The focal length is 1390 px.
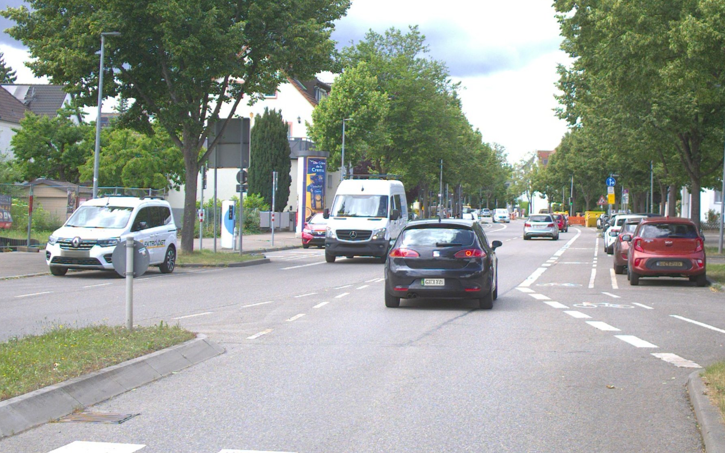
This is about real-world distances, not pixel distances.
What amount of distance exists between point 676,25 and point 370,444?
2479 centimetres

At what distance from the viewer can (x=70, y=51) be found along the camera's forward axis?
38.1 metres

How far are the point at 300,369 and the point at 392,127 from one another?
6109 cm

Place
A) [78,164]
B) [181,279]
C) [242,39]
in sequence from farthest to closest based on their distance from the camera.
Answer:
[78,164], [242,39], [181,279]

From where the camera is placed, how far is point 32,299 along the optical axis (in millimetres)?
23578

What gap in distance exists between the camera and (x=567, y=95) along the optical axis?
52.7 metres

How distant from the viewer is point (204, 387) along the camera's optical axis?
467 inches

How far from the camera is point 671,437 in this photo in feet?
31.0

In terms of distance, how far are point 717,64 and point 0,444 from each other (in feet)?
76.3

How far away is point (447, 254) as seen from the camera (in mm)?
21165

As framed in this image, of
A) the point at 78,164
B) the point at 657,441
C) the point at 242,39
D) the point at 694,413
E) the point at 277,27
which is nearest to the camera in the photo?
the point at 657,441

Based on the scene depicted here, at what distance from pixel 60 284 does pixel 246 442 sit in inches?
773

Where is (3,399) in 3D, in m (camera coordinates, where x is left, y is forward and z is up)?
(2.57, 9.92, -1.23)

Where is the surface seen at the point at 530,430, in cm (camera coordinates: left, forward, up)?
(-119, 976, -143)

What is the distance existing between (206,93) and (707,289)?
16256 mm

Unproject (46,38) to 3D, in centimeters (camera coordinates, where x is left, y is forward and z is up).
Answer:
(900, 3942, 531)

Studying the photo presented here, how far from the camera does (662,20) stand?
30114mm

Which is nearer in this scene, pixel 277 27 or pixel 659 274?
pixel 659 274

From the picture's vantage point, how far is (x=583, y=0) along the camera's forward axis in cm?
3213

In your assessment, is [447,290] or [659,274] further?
[659,274]

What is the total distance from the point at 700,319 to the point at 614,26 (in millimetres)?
12398

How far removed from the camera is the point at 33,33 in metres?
39.3

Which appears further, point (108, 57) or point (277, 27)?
point (277, 27)
